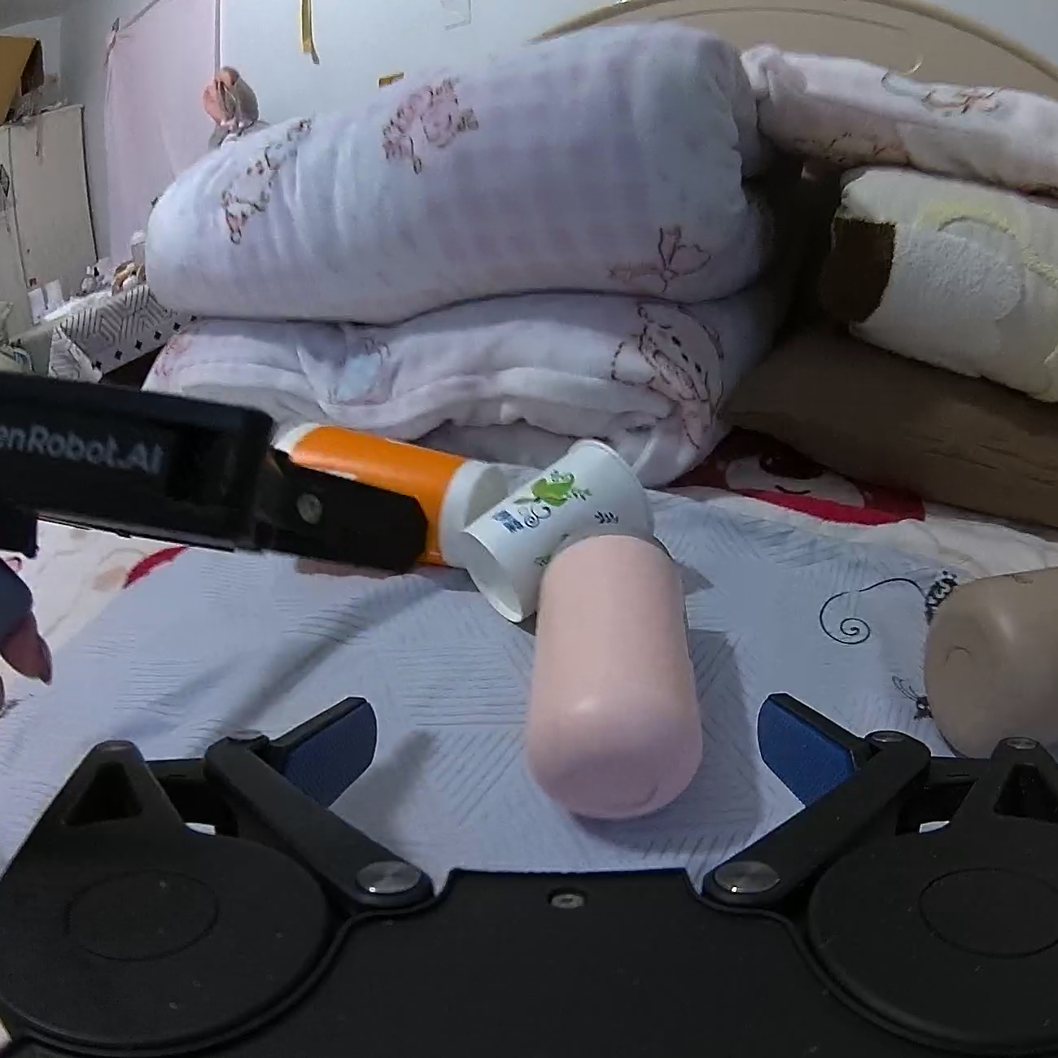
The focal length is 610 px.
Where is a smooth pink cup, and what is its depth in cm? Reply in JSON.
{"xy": [615, 744], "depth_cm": 18.9}
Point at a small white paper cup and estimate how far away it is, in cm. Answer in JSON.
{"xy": [588, 490], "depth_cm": 29.5}
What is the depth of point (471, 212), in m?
0.355
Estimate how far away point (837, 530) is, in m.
0.384
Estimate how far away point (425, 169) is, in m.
0.342
